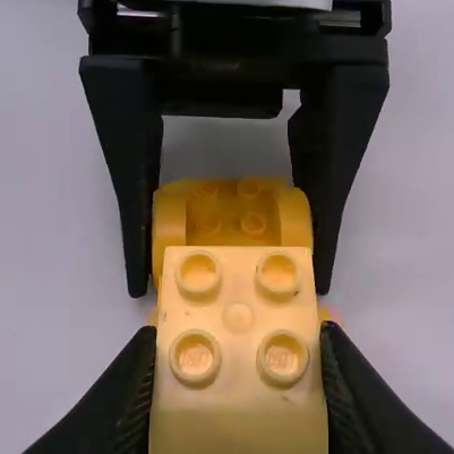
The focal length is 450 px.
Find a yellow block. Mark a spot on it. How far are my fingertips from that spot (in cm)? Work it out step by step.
Where the fingertips would meet: at (237, 350), depth ≈ 9.5 cm
Yellow block: at (237, 391), depth ≈ 8.1 cm
Ahead = object depth − fingertip depth = 8.1 − 9.5 = -1.4 cm
Right of the fingertips ≈ 0.0 cm
Down from the fingertips ≈ 0.2 cm
Total distance = √(ahead² + right² + down²) = √((-1.4)² + 0.0² + 0.2²) = 1.4 cm
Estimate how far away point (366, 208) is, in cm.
19.9
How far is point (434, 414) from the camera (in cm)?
14.7
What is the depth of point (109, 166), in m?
0.14
